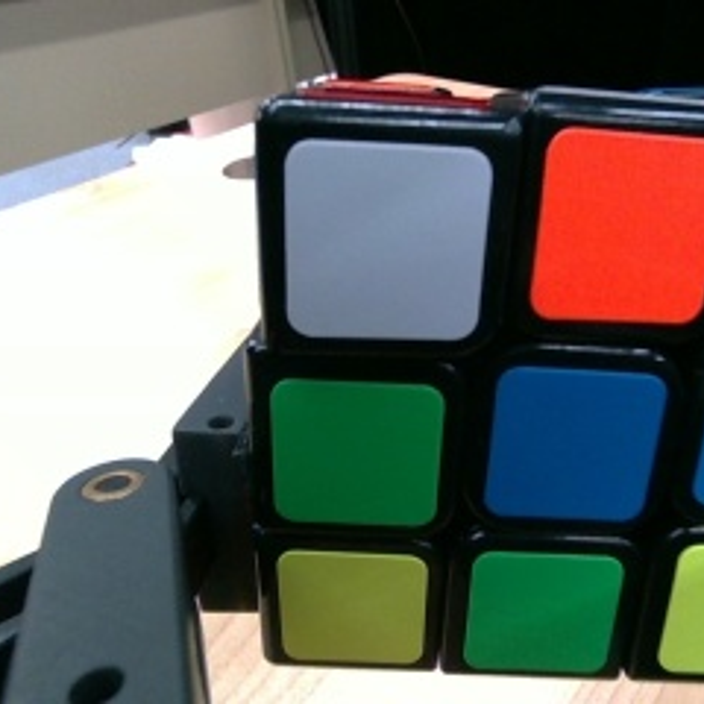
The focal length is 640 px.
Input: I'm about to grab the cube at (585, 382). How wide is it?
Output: About 1.8 cm.
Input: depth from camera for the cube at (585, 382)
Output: About 6.6 cm.
